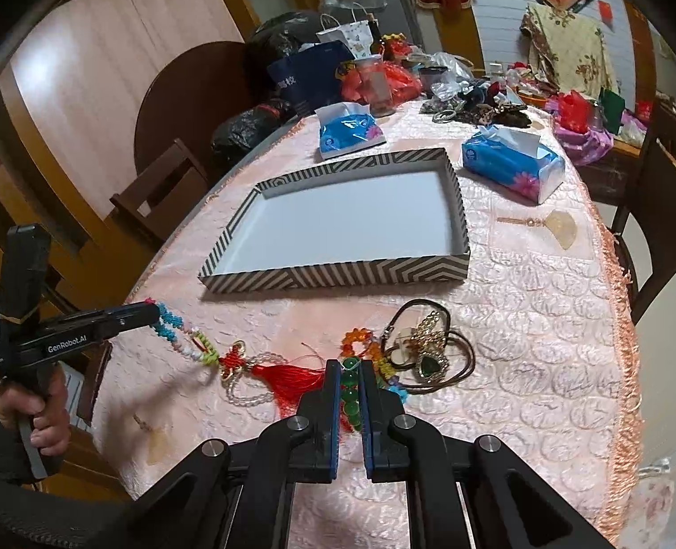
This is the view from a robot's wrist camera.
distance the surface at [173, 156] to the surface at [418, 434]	1.165 meters
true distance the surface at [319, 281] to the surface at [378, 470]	0.238 meters
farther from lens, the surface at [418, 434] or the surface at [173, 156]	the surface at [173, 156]
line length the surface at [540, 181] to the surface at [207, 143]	1.235 meters
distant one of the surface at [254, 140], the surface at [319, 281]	the surface at [254, 140]
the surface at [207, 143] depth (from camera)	1.035 meters
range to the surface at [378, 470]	0.056 meters
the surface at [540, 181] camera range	0.254 meters
